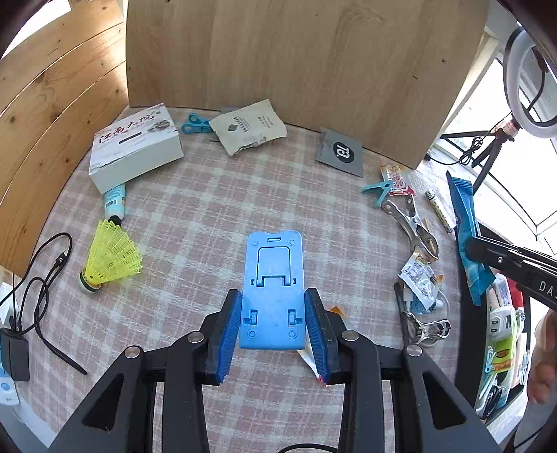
[request] How long would a straight line from the surface at <244, 389> to the surface at <339, 321> be (centimetres)? A rough figure will do. Tell me briefly.
[reply] My estimate is 13cm.
[request] How long would a straight line from the surface at <220, 275> to the surface at <420, 148> be (centimetres)? A rough figure will do. Tell me briefly.
[reply] My estimate is 35cm.
[request] How long would a straight line from the surface at <372, 144> to the surface at <186, 358> be (centimetres)? A rough figure will do. Tell me briefly.
[reply] My estimate is 36cm.
[request] How far does the camera sit from the surface at <394, 180> (centimetres)? A rough figure will do. Tell me briefly.
[reply] Estimated at 29cm.
